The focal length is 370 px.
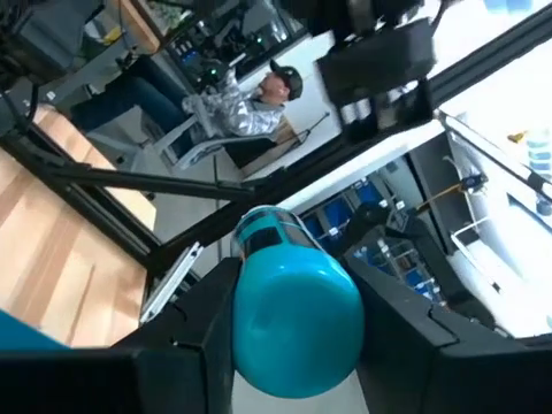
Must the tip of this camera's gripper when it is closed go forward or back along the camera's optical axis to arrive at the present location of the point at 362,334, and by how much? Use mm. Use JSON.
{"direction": "back", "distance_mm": 25}

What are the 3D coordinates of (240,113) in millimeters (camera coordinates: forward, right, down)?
(2090, -199, -526)

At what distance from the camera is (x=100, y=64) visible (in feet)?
7.73

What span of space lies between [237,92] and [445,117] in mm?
2497

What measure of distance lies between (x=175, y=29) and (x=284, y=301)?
81.29 inches

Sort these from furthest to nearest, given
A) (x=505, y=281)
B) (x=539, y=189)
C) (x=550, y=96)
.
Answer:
(x=505, y=281)
(x=550, y=96)
(x=539, y=189)

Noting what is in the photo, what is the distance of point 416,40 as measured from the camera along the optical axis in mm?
198

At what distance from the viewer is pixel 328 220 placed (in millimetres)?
4908

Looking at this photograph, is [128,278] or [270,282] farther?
[128,278]

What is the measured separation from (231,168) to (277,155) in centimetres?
67.1

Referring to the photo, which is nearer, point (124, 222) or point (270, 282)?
point (270, 282)

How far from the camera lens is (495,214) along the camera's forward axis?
472.0 cm

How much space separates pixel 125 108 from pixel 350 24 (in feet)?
7.17

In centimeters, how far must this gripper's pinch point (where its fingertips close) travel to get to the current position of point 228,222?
50.7

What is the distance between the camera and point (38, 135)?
539 millimetres

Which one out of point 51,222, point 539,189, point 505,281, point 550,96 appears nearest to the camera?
point 51,222

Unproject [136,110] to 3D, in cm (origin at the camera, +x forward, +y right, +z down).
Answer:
(223.5, -85.3, -58.6)

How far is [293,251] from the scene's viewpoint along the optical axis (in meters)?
0.09

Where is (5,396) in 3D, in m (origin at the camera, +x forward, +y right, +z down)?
(0.034, -0.026, 0.018)

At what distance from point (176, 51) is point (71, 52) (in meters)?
1.67

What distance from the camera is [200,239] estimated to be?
2.051ft

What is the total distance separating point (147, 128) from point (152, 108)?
7.07 inches

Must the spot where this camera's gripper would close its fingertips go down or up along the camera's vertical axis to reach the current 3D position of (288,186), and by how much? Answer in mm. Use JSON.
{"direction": "up", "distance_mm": 52}

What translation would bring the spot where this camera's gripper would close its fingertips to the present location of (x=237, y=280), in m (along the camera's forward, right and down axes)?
(-0.021, -0.015, -0.003)

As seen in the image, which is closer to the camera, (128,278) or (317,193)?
(128,278)

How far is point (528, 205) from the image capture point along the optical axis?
4165mm

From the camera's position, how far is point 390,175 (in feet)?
17.82
